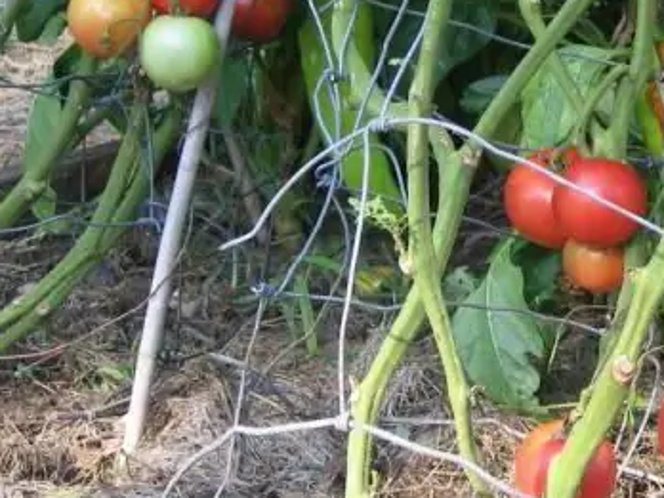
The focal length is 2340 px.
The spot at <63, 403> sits 5.7 ft from the camera.
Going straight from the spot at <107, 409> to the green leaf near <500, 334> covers 1.0 ft.
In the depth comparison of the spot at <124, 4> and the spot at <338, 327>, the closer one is the spot at <124, 4>.
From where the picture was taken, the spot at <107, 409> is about 5.7 ft away.
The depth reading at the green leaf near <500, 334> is 5.5 ft.
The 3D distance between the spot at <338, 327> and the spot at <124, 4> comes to 1.3 ft.
